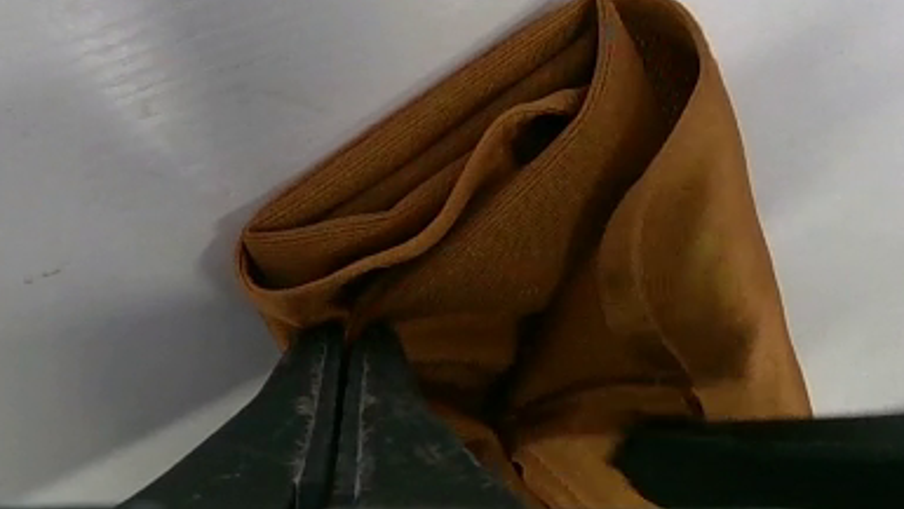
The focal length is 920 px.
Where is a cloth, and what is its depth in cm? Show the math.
Pixel: (545, 221)
Edge pixels: (431, 89), (629, 424)
Apparent span = √((629 − 431)² + (424 − 89)²) = 389 px
Actual span ≈ 6.4 cm
Distance = focal length × actual span ÷ apparent span = 920 × 6.4 ÷ 389 = 15.1 cm
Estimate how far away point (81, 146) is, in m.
0.12
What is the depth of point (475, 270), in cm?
14.3
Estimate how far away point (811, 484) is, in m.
0.13
